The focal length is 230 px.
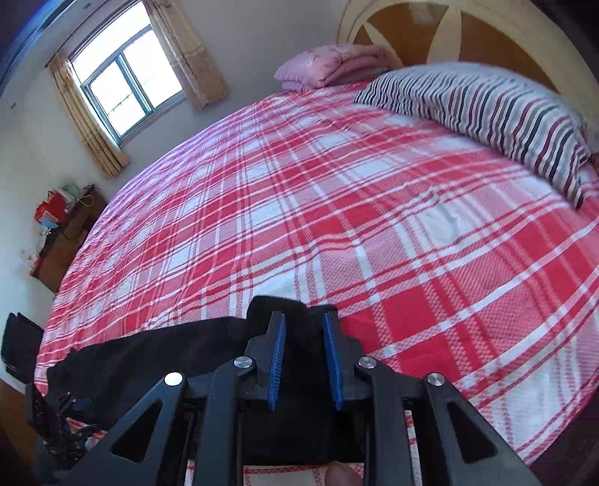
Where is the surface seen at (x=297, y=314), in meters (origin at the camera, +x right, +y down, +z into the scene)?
(-0.003, 0.039, 0.154)

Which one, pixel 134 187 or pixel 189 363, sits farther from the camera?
pixel 134 187

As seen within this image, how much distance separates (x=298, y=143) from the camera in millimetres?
468

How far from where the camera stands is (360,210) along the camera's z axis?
24.2cm

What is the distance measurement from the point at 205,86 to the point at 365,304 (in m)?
2.212

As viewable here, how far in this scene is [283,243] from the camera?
0.816 ft

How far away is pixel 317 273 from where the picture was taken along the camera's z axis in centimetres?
19.9

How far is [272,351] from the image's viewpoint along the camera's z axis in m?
0.087

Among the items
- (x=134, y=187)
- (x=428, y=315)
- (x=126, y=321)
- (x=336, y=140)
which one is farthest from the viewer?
(x=134, y=187)

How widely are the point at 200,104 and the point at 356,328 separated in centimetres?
224.3

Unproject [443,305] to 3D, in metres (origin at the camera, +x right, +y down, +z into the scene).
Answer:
(0.095, 0.032, 0.130)

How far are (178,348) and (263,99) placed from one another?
1.338m

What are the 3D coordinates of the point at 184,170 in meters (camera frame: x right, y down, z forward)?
(-0.406, -0.304, 0.686)

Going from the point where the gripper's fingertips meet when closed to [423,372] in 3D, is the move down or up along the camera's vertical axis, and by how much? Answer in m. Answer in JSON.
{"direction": "down", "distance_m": 0.030}

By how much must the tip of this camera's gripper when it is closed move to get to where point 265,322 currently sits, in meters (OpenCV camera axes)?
(-0.026, 0.008, 0.023)

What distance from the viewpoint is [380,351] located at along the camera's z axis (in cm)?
13.0

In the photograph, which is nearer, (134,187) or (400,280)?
(400,280)

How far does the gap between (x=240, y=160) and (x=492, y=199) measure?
0.530m

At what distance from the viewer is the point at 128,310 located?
0.318 m

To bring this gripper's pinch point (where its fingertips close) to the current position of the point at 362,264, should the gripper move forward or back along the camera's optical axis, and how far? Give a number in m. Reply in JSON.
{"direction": "forward", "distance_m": 0.057}

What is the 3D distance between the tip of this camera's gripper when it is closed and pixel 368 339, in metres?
0.048

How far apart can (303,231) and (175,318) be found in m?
0.184

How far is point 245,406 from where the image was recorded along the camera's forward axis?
2.48 inches

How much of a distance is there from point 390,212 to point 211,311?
21.1 cm

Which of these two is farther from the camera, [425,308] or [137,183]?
[137,183]

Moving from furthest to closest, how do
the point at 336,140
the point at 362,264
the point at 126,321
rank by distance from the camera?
the point at 336,140 > the point at 126,321 > the point at 362,264

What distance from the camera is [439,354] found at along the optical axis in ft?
0.360
